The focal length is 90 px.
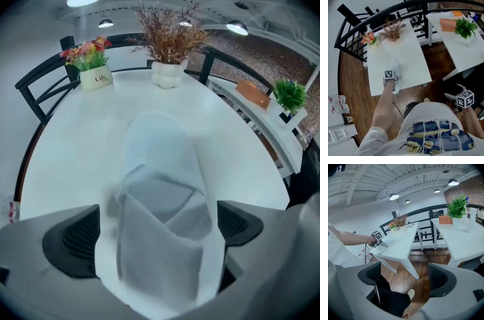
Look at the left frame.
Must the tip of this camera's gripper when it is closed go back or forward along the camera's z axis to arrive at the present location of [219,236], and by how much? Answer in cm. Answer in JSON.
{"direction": "back", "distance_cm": 2.8}

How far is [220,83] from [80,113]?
802 millimetres

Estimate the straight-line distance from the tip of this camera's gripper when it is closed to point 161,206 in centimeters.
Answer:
1.5

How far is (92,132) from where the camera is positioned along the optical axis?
6.30 inches

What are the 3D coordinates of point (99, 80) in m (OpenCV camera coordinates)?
(-0.227, -0.301, 0.251)

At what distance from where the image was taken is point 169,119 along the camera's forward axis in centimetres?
19.0

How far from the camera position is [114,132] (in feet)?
0.534

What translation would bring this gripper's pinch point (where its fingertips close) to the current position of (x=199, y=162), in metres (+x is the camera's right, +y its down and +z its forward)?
(0.054, -0.049, 0.024)

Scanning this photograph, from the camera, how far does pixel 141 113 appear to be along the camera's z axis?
0.640ft

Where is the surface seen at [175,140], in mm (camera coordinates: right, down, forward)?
(21, -27, 127)

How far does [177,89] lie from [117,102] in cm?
21.7

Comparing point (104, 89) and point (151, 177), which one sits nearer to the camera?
point (151, 177)

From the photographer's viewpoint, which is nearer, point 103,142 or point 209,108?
point 103,142

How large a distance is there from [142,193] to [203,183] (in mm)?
86

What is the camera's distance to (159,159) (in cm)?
11.5

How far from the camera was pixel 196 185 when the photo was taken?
106mm

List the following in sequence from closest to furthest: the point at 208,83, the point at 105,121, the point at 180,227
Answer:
the point at 180,227 < the point at 105,121 < the point at 208,83

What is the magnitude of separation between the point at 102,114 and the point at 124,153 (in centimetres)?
13.5

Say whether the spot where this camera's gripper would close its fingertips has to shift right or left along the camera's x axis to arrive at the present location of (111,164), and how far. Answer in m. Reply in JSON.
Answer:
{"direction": "left", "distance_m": 0.078}

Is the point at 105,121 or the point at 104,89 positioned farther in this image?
the point at 104,89

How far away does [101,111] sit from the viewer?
7.63 inches

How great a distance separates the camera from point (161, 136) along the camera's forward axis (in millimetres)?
128

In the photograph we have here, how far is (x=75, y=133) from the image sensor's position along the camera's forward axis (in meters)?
0.156

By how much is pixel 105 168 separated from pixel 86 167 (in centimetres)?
3.5

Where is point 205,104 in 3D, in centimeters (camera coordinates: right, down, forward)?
(13.9, -16.8, 24.8)

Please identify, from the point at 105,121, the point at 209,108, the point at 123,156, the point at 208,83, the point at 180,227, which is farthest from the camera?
the point at 208,83

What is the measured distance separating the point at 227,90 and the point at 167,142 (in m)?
0.682
